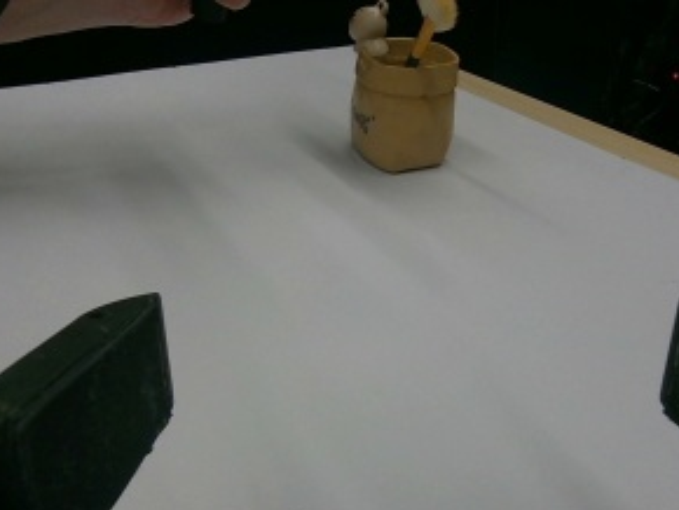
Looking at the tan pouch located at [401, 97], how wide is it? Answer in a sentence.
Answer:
The physical width of the tan pouch located at [401, 97] comes out to 7.2 cm.
